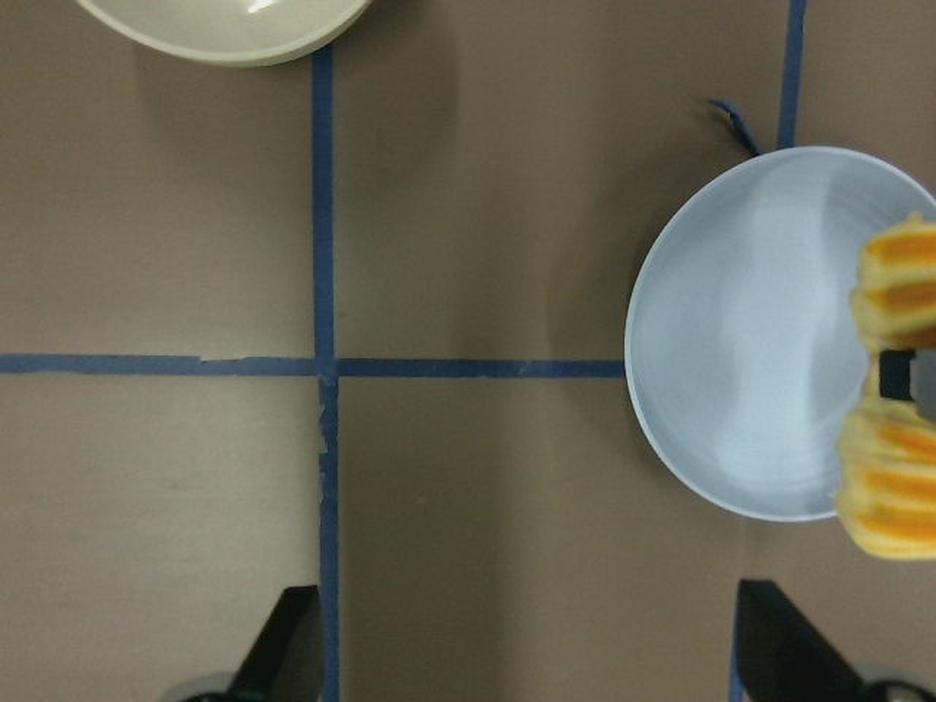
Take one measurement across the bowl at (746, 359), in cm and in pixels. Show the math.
Real size ≈ 18.6 cm
Edges: (701, 494), (820, 147)
Size in the image = √((820 - 701)² + (494 - 147)²) = 367 px
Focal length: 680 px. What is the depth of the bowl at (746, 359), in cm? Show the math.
Depth = focal length × real size / size in the image = 680 × 18.6 / 367 = 34.5 cm
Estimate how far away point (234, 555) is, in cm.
36.3
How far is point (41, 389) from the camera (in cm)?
33.9
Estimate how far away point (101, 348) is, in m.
0.340
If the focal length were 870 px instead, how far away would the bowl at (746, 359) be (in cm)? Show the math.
Depth = focal length × real size / size in the image = 870 × 18.6 / 367 = 44.1 cm
